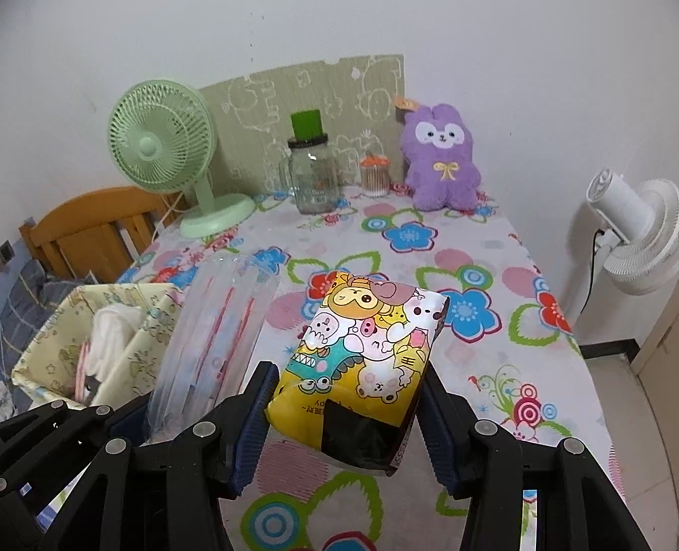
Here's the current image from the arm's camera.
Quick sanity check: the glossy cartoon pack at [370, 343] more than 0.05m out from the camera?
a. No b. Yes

b

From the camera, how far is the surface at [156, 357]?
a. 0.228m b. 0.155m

a

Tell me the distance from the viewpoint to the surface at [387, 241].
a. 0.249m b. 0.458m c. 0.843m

b

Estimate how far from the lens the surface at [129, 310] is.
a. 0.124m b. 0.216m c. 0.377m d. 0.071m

b

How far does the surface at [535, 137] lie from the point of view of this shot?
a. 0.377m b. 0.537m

b

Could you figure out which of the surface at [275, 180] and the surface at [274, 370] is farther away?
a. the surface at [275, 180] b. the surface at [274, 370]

a

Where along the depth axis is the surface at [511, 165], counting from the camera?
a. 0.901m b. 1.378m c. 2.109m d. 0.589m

d

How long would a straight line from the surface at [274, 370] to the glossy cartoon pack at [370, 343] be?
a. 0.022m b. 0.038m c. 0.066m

b

